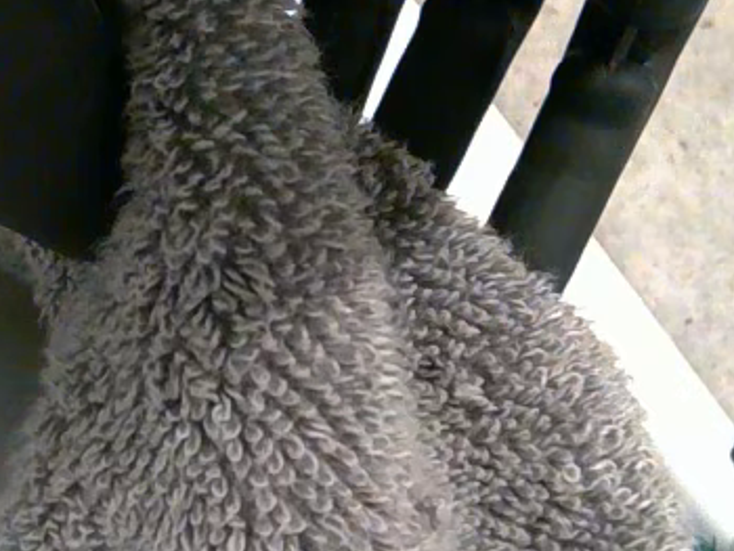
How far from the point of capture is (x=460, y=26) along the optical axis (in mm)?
142

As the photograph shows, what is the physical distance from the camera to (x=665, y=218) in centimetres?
60.8

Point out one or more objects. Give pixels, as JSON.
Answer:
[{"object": "towel", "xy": [294, 489]}]

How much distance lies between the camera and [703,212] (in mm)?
598

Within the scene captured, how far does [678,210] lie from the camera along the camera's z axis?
60.4 cm

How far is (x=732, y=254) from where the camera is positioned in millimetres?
597

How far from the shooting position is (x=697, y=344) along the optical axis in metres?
0.619

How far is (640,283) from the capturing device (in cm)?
62.4

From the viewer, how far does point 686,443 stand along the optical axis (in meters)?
0.498

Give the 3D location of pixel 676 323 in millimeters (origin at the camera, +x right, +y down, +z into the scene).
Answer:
(220, 35, 621)

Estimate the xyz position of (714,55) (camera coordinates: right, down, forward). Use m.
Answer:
(0.226, -0.145, 0.575)
